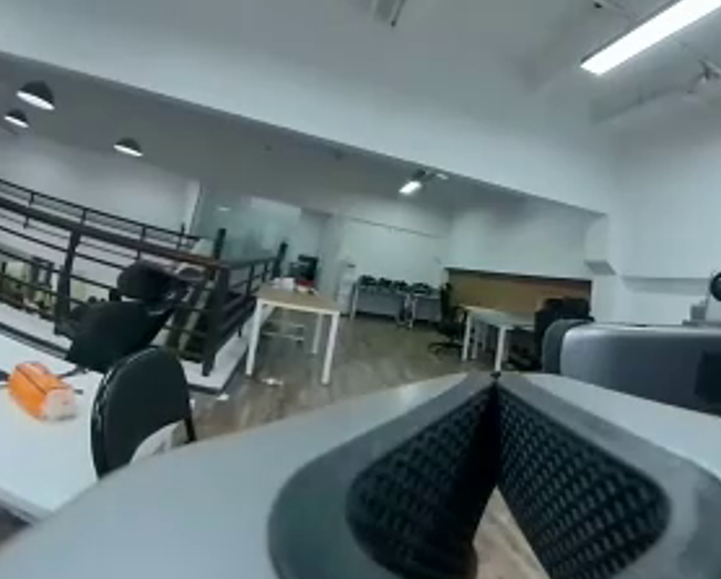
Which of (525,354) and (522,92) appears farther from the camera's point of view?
(525,354)

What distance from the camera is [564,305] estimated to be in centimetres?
406.6

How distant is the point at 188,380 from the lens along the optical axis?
3.20m

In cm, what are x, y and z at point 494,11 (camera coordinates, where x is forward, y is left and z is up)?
(254.8, -99.6, 229.0)

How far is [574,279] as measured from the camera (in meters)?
4.39

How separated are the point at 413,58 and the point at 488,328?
4.62m

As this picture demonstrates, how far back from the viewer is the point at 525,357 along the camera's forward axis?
492.7cm

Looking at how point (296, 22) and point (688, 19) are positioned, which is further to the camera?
point (296, 22)

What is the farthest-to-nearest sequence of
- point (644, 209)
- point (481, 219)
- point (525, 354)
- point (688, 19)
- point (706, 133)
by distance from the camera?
point (481, 219) → point (525, 354) → point (644, 209) → point (706, 133) → point (688, 19)

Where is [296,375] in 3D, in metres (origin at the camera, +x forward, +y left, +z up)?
(4.156, 0.644, -0.859)

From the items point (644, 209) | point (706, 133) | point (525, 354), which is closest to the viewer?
point (706, 133)

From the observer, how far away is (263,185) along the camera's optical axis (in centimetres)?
646.3

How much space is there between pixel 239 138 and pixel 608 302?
5.99 metres

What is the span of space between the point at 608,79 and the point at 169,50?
4040 mm

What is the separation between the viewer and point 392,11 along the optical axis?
2918 mm

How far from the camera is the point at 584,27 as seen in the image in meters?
2.29

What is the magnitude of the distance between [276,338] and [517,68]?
4.45 m

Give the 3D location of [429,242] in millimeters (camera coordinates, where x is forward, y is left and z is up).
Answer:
(6714, -1163, 791)

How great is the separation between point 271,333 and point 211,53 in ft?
11.88

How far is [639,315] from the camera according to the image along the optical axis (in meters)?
3.27

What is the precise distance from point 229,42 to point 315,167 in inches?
136.27

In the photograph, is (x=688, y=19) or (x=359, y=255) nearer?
(x=688, y=19)

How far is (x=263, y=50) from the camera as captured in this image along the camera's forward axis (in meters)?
3.06
